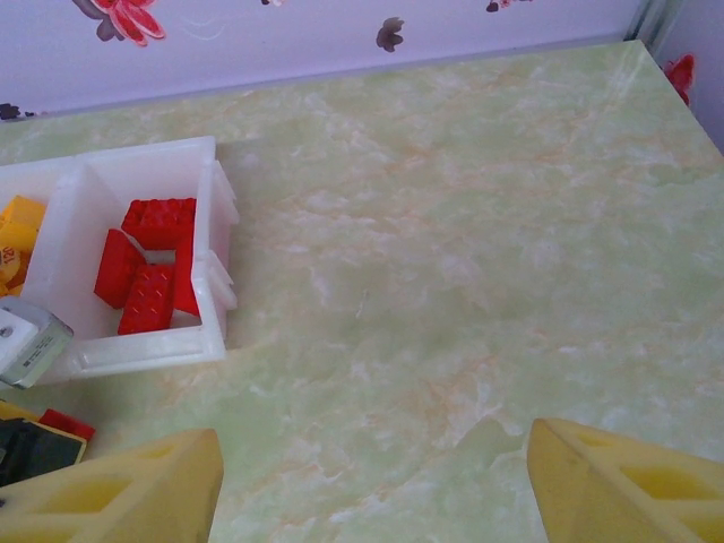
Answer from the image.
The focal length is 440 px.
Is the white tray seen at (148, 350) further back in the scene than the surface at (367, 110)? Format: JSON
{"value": false}
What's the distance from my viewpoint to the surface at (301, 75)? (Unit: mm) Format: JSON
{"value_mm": 548}
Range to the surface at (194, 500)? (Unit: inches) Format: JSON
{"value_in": 3}
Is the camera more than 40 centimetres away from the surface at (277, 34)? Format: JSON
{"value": true}
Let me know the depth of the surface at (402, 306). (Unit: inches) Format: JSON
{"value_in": 14}
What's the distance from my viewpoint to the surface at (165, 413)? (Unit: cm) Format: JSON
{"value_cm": 34}
